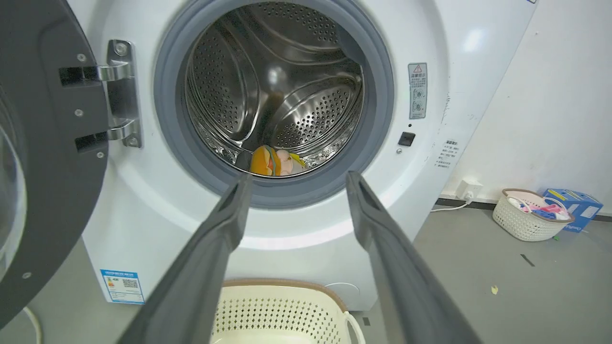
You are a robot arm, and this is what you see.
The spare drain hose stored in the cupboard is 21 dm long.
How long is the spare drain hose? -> 21 dm
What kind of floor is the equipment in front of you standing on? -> It is standing on a plain, smooth grey floor.
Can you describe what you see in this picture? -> A white front-loading washing machine stands open with a small orange and pale item in its metal drum, a cream basket in front of it, and another basket and a blue box by the wall on the right, with two gripper fingers in the foreground.
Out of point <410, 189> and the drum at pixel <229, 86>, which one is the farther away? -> the drum at pixel <229, 86>
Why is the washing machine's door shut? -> The washing machine's door is actually open, swung out to the left.
